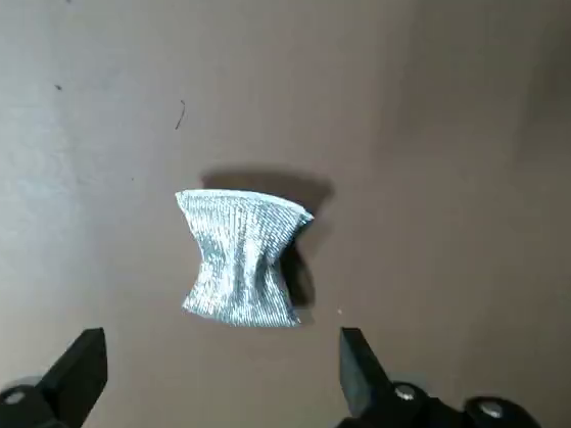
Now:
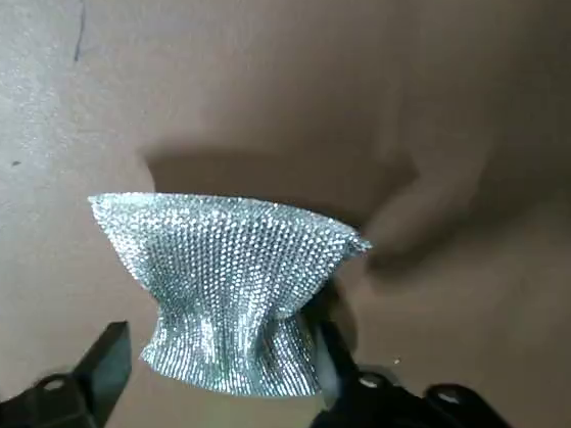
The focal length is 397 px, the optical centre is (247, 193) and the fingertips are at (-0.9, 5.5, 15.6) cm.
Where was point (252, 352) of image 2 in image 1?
[253, 284]
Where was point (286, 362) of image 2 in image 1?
[272, 293]
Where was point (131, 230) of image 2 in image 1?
[195, 209]
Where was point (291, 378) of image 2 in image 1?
[275, 306]
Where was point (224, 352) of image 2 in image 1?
[238, 285]
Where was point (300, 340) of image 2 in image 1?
[280, 283]
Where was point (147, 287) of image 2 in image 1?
[200, 242]
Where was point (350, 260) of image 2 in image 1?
[303, 228]
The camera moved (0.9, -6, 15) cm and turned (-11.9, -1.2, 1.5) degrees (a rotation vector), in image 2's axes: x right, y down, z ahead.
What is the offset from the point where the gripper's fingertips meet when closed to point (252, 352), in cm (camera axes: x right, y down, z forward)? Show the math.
In image 1: (253, 284)
Lens distortion: small
Corrected for the turn = (253, 284) rotated by (11.9, 1.2, -1.5) degrees = (262, 200)
Parallax in y = 200 - 352 = -152 px
Pixels from centre = 200 - 193 = 7 px
Depth = (focal length * move down - pixels from centre * move ahead) / parallax = (397 * (-6) - 7 * 15) / (-152) = (-2382 - 105) / (-152) = -2487 / (-152) = 16.4 cm
Right of the camera = (x - centre x) * depth / focal length = (252 - 247) * 16.4 / 397 = 0.2 cm
Down from the camera = (y - centre y) * depth / focal length = (352 - 193) * 16.4 / 397 = 6.6 cm
Offset = (right, down, depth) - fingertips = (0.2, 6.6, 16.4) - (-0.9, 5.5, 15.6) = (1.1, 1.1, 0.8) cm
If I closed now, would that point be between the fingertips? maybe
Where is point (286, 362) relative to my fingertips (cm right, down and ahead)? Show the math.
In image 1: (272, 293)
Lens distortion: small
Corrected for the turn = (272, 293) rotated by (11.9, 1.2, -1.5) degrees = (281, 208)
Parallax in y = 208 - 362 = -154 px
Pixels from centre = 208 - 193 = 15 px
Depth = (focal length * move down - pixels from centre * move ahead) / parallax = (397 * (-6) - 15 * 15) / (-154) = (-2382 - 225) / (-154) = -2607 / (-154) = 16.9 cm
Right of the camera = (x - centre x) * depth / focal length = (286 - 247) * 16.9 / 397 = 1.7 cm
Down from the camera = (y - centre y) * depth / focal length = (362 - 193) * 16.9 / 397 = 7.2 cm
Offset = (right, down, depth) - fingertips = (1.7, 7.2, 16.9) - (-0.9, 5.5, 15.6) = (2.6, 1.7, 1.3) cm
If I closed now, would that point be between the fingertips? no
